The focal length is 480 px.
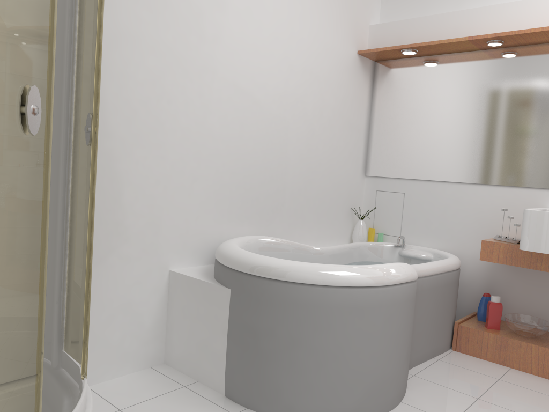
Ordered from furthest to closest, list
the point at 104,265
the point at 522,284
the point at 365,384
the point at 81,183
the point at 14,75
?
1. the point at 522,284
2. the point at 104,265
3. the point at 365,384
4. the point at 81,183
5. the point at 14,75

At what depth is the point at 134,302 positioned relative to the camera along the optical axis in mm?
2276

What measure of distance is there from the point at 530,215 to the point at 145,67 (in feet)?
6.81

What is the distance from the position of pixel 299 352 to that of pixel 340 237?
5.60 ft

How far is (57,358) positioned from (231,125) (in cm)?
145

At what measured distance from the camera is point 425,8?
11.2 ft

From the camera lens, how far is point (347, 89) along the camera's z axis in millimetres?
3443

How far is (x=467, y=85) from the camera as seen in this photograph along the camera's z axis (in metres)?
3.23

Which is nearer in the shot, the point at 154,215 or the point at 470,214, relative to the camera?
the point at 154,215

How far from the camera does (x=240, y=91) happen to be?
2652 millimetres

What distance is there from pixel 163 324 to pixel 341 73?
2082 mm

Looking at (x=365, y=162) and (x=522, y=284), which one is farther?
(x=365, y=162)

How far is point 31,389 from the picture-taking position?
1.13m

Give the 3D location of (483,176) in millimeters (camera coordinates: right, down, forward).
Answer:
(1392, -198, 3160)

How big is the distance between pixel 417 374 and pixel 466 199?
1295 mm

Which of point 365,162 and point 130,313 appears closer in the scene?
point 130,313

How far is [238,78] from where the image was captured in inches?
104

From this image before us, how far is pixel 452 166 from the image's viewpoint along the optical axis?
3296 millimetres

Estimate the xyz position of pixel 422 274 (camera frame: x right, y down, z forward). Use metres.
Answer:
(0.81, 0.38, 2.59)

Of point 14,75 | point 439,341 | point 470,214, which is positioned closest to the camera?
point 14,75

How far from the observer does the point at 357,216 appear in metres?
3.63

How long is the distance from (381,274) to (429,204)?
159cm

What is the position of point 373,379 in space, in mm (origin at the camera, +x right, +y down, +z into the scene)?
(423, 735, 2022)
